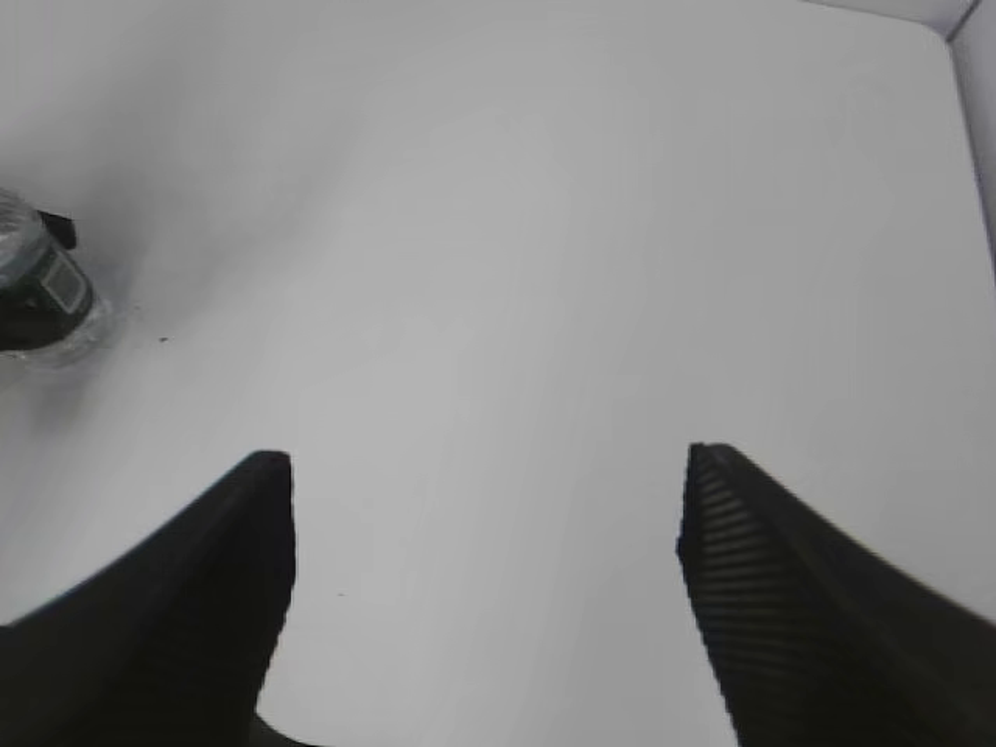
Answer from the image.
Is the target, the bottle @ (39, 287), left or right of where the fingers are?
Answer:
left
What's the remaining forward stroke to the bottle @ (39, 287)?
Answer:
26.5 cm
